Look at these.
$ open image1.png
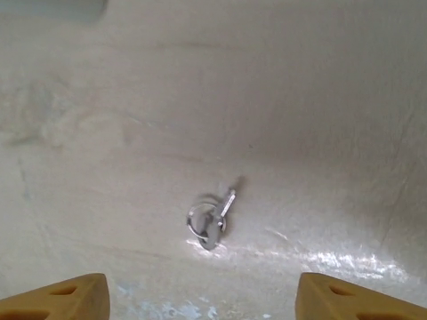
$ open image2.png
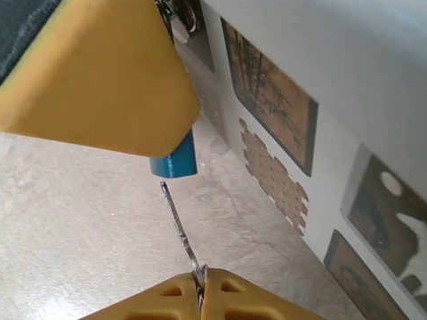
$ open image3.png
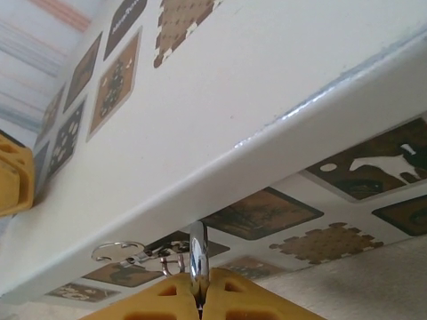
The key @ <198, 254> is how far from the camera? ~3.4 in.
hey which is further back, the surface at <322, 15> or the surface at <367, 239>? The surface at <367, 239>.
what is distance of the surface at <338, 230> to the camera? ~4.2 in.
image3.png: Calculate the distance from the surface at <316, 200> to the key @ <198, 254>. ~1.3 in.
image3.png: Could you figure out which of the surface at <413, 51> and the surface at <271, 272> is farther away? The surface at <271, 272>.
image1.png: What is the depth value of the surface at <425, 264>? ~4.3 in.
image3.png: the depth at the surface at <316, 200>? ~3.6 in.
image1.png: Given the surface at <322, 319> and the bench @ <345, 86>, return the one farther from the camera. The bench @ <345, 86>.
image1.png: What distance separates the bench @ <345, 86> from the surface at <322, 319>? ~2.7 in.
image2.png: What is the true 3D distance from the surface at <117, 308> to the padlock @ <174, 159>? ~1.4 in.
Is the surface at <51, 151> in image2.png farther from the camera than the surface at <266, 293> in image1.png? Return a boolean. True
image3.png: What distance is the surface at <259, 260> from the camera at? ~5.1 in.
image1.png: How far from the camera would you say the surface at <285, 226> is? ~5.1 in.
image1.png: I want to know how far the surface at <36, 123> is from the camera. ~7.2 in.
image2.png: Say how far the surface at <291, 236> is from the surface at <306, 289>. ~0.8 in.
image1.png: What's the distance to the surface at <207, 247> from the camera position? ~5.8 in.
